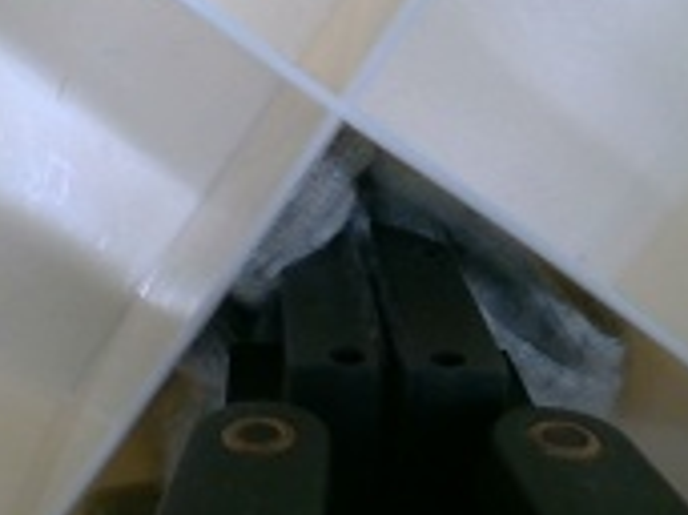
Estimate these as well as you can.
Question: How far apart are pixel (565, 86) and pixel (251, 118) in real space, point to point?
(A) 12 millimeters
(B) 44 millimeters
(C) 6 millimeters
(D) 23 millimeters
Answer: B

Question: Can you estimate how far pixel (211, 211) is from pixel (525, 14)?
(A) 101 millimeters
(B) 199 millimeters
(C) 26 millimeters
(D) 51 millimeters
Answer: D

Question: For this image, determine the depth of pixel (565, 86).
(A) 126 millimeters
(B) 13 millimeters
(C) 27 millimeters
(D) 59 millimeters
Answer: A

